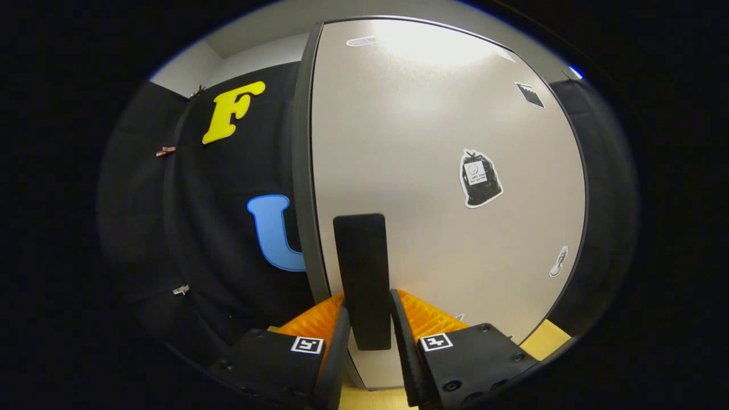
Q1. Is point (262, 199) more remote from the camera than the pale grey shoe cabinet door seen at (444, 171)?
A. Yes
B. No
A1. A.

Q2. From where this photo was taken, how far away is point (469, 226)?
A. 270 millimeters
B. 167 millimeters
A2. B.

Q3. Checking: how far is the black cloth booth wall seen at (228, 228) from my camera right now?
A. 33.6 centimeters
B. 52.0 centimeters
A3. B.

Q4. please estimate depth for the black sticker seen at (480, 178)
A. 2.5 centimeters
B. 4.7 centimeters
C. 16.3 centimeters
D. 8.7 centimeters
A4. C.

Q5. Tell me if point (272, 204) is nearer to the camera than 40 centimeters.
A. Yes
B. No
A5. B.

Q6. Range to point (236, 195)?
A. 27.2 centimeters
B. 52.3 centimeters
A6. B.

